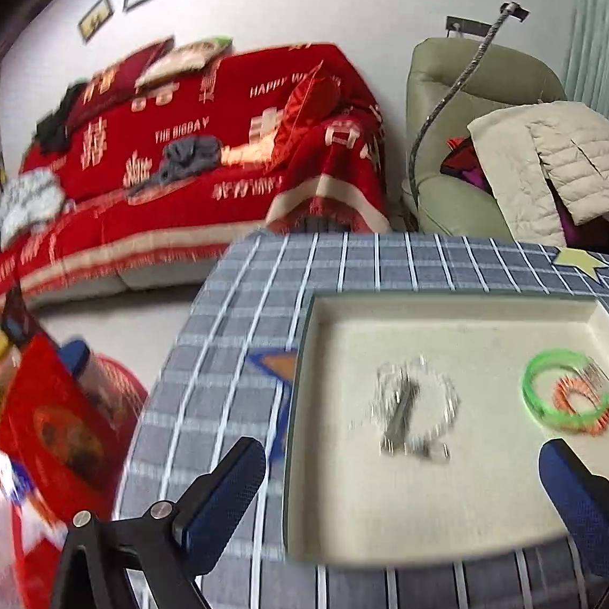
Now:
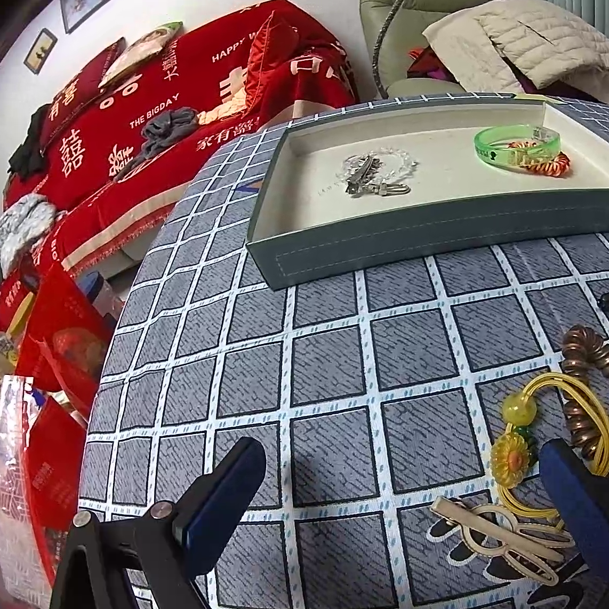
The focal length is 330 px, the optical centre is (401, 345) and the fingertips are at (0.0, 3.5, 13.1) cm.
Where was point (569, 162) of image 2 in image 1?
out of view
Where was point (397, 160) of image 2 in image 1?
[437, 390]
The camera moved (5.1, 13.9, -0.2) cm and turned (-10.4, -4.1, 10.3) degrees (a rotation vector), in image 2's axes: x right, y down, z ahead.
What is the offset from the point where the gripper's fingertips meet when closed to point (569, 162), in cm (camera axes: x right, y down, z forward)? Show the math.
Same point in image 1: out of view, so can't triangulate
Estimated depth ≈ 21.9 cm
Right of the camera ≈ 14.1 cm
Down from the camera ≈ -15.3 cm
From the fingertips = (right, down, depth) - fingertips = (14.1, -15.3, 21.9) - (0.0, 3.5, 13.1) = (14.1, -18.8, 8.8) cm
Would closing now pinch that exact spot? no
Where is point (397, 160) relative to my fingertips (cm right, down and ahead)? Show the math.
Same point in image 1: (437, 390)
Lens distortion: too large to triangulate
Estimated depth ≈ 24.9 cm
Right of the camera ≈ -0.4 cm
Down from the camera ≈ -15.7 cm
From the fingertips = (right, down, depth) - fingertips = (-0.4, -15.7, 24.9) - (0.0, 3.5, 13.1) = (-0.4, -19.2, 11.8) cm
Would closing now pinch that exact spot? no
